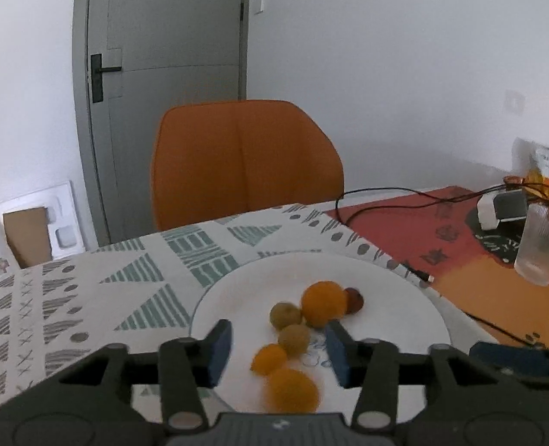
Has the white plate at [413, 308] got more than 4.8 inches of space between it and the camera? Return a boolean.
true

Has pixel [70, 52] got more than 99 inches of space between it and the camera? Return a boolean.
false

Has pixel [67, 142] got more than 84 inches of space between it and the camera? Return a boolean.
false

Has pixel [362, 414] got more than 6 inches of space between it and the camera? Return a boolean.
false

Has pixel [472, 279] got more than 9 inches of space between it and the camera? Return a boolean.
true

